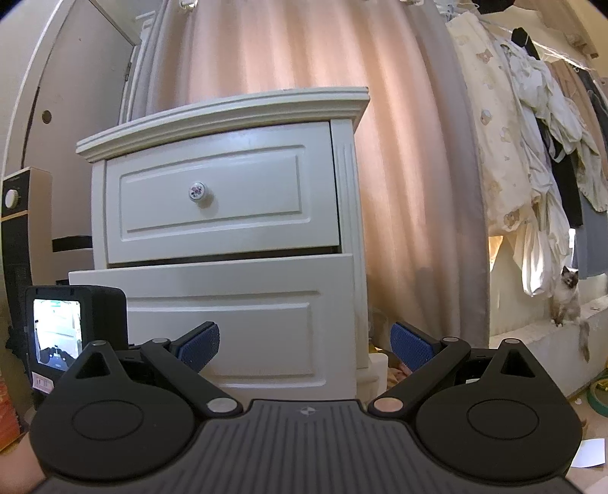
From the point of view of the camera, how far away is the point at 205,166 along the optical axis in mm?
391

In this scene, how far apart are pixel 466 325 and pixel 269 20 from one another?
1.338 metres

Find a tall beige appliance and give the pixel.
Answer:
(19, 247)

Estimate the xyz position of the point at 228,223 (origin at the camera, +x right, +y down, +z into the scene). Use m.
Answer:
(-0.113, -0.051, 0.399)

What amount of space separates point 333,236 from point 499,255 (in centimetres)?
90.2

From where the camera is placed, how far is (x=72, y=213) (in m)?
0.644

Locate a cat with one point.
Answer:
[566,300]

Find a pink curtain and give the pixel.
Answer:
(410, 171)

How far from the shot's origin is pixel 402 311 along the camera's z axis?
2.854 feet

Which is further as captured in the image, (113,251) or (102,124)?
(102,124)

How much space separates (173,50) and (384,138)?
91.2cm

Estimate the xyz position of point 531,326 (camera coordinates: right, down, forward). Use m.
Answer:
(1.058, 0.320, 0.981)

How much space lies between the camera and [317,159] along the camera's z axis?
1.281ft

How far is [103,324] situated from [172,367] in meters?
0.108

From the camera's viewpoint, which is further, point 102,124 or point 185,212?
point 102,124

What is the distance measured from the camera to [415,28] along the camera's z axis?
77.4 cm

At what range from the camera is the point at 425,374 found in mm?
68

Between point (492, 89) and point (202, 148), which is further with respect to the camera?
point (492, 89)

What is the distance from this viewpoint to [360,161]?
2.740ft

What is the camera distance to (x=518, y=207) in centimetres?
67.4
